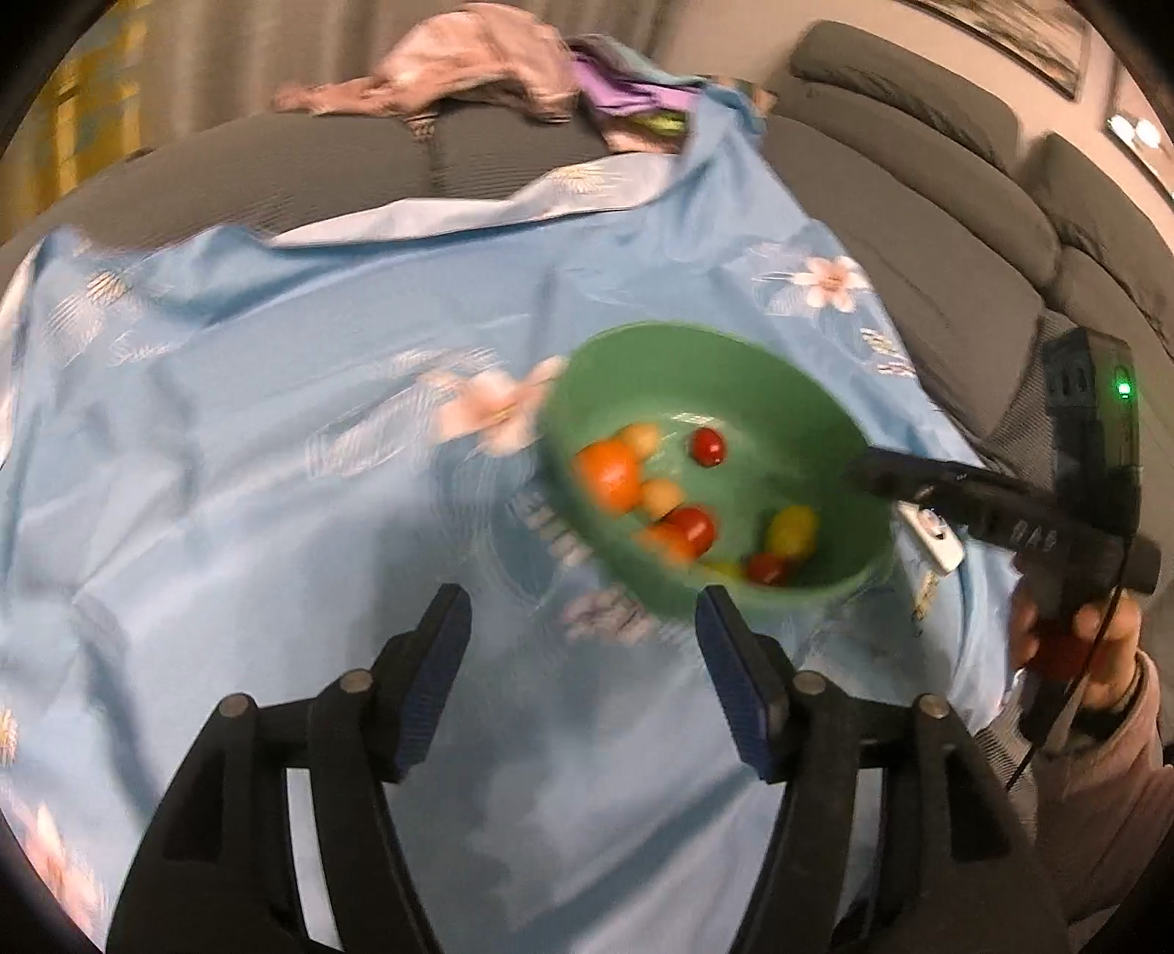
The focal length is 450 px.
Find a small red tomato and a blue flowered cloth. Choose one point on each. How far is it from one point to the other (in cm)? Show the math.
Small red tomato: pixel (698, 528), depth ≈ 25.2 cm
Blue flowered cloth: pixel (263, 445), depth ≈ 23.1 cm
Offset in the image plane ≈ 27.4 cm
Depth offset = 25.2 − 23.1 = 2.1 cm
Straight-line distance = √(offset in the image plane² + depth offset²) = √(27.4² + 2.1²) = 27.5 cm
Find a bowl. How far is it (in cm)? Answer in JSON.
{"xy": [682, 379], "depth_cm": 31.8}
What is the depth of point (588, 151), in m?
0.53
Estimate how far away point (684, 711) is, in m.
0.18
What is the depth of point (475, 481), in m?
0.24
